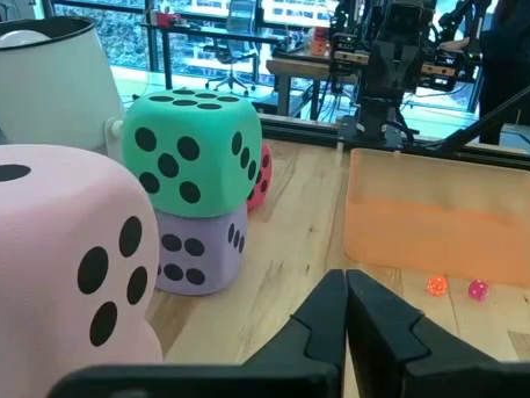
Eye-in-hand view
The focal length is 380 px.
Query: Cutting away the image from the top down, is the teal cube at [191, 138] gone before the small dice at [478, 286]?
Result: Yes.
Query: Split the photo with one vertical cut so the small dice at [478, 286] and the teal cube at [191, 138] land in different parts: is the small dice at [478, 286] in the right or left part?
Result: Right.
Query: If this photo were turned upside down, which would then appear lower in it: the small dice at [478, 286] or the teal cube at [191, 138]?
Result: The teal cube.
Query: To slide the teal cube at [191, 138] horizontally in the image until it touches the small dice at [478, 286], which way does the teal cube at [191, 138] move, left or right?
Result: Right.
